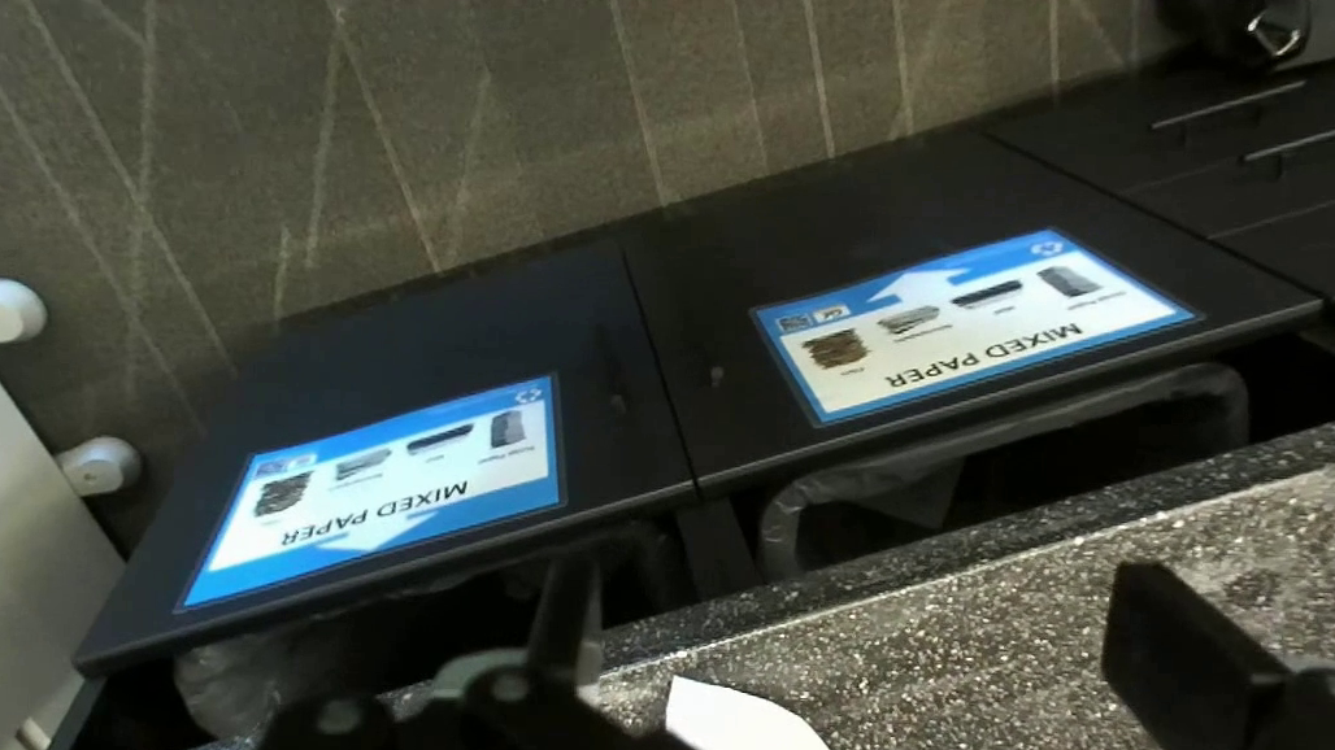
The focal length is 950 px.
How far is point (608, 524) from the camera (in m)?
0.651
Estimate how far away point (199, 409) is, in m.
1.295
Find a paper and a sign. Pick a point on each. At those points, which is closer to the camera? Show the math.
Paper: pixel (756, 738), depth ≈ 49.3 cm
Sign: pixel (1010, 304), depth ≈ 73.8 cm
Compare the depths: 49.3 < 73.8
Closer to the camera: paper
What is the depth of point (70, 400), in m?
1.268
